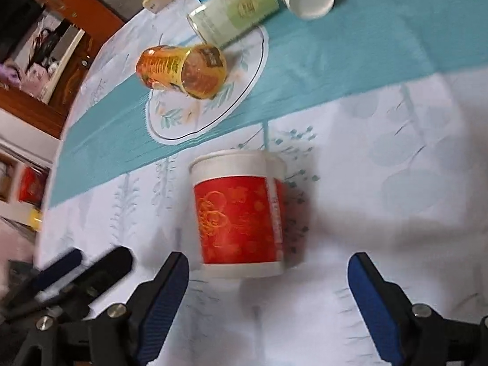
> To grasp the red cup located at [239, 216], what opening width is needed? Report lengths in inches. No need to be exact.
2
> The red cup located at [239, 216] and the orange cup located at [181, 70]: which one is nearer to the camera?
red cup
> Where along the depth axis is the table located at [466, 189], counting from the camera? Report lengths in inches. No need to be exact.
6
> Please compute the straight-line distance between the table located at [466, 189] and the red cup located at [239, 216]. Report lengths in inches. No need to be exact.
6
